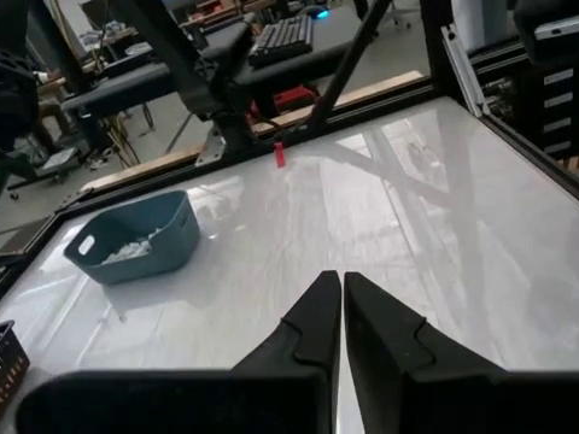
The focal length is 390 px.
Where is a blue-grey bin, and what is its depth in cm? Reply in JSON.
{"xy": [124, 224], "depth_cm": 53.7}
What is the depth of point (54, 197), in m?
3.46
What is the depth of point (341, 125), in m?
0.64
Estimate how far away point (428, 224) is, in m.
0.39
